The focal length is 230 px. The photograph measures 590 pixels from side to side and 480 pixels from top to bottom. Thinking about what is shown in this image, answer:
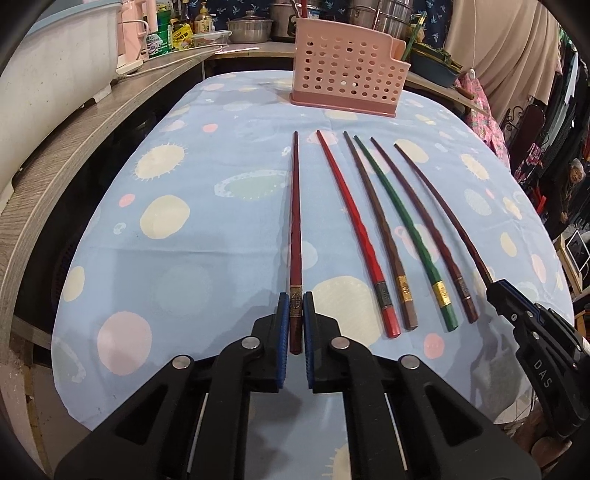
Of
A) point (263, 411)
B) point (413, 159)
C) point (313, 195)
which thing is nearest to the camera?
point (263, 411)

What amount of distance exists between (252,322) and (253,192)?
0.364 ft

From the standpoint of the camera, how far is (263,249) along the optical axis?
16.1 cm

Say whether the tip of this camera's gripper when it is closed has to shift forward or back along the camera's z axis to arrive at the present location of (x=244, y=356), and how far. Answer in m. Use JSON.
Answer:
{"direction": "back", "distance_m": 0.065}

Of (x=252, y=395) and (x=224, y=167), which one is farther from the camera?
(x=224, y=167)

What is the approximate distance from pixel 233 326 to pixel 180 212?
0.353ft

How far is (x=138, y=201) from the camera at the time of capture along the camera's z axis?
178mm

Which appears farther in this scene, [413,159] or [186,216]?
[413,159]

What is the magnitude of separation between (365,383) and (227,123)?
0.310 m

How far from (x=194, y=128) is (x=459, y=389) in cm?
39.1

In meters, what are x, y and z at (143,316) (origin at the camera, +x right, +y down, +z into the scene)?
(-0.103, 0.053, 0.122)

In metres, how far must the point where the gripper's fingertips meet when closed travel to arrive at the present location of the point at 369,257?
0.066

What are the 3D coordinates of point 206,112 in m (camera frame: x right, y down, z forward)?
(-0.134, -0.190, 0.285)

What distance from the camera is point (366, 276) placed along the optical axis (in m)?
0.155

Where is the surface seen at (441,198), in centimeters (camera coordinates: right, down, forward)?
(16.1, -4.5, 21.0)

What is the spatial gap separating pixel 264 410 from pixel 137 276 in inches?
5.02

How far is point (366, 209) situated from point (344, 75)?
0.780ft

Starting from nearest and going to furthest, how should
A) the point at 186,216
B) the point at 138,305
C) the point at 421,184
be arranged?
the point at 138,305
the point at 186,216
the point at 421,184

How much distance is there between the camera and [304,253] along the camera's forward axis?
0.162m

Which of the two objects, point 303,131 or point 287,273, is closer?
point 287,273

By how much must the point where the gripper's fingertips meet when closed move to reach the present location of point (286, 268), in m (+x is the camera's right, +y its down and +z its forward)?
(-0.006, -0.014, 0.024)

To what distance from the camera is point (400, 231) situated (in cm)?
18.1

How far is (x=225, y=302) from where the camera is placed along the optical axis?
137 mm

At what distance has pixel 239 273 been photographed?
0.149m

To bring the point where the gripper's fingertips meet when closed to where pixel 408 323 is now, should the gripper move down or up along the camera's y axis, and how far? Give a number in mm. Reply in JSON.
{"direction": "down", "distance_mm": 22}

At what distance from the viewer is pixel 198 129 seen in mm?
255

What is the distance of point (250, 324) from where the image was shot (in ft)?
0.427
